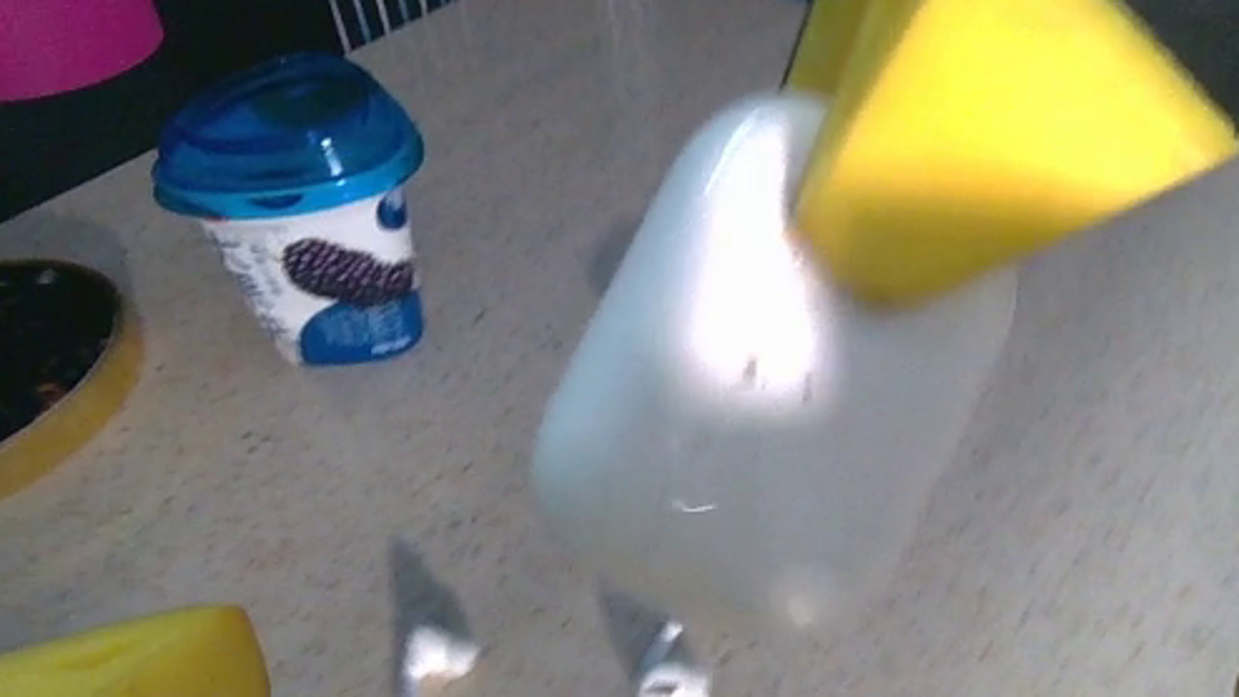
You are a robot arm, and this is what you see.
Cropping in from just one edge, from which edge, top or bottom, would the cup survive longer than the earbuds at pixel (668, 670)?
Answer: bottom
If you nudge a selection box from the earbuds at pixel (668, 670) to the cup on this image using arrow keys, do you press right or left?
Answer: left
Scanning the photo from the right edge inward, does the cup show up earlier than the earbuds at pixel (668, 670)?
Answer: no
